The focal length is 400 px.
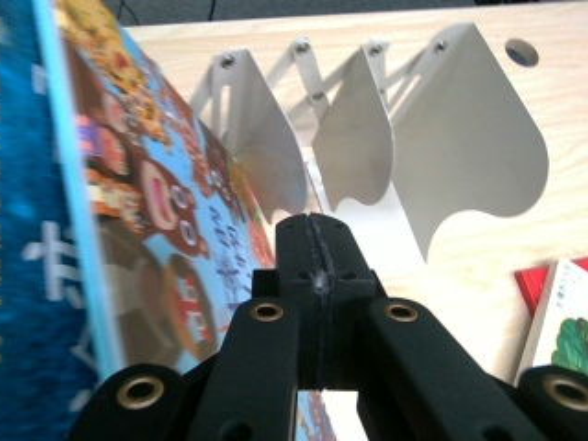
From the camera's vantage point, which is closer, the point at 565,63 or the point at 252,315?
the point at 252,315

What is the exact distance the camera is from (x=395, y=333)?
0.223 ft

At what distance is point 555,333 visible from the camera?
1.221 ft

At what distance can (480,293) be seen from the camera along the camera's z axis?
0.40 meters

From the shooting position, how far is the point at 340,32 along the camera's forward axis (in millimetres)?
499

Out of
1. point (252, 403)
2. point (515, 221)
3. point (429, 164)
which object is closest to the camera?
point (252, 403)

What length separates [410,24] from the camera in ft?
1.74

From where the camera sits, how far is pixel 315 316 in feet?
0.27

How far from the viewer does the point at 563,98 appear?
1.743 feet

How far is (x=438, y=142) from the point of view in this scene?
0.35 metres

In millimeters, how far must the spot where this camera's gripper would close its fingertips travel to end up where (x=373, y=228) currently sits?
297

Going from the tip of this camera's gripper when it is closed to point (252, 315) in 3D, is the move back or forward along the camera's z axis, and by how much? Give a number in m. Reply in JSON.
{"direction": "back", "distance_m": 0.042}

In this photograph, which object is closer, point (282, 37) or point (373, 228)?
point (373, 228)

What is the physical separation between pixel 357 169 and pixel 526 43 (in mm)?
412

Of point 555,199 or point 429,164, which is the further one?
point 555,199

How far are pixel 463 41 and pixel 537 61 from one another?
34.0 cm

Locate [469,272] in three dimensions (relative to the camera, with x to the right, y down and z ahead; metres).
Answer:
(0.174, 0.052, 0.406)

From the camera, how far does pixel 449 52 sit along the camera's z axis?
0.30 meters

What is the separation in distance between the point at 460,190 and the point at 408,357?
0.31m

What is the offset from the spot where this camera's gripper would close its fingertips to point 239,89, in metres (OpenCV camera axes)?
(-0.041, -0.098, 0.158)

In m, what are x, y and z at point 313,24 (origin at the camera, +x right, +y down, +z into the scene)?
(0.023, -0.243, 0.495)

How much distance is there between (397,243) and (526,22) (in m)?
0.41

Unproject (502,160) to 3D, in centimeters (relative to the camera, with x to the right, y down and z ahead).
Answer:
(14.9, -4.3, 29.2)

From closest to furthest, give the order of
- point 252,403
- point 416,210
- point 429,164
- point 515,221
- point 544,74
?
point 252,403 < point 429,164 < point 416,210 < point 515,221 < point 544,74

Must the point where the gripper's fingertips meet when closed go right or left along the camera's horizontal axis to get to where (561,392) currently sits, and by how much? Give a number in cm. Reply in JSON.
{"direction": "right", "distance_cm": 3.5}

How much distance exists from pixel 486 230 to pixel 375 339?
0.41m
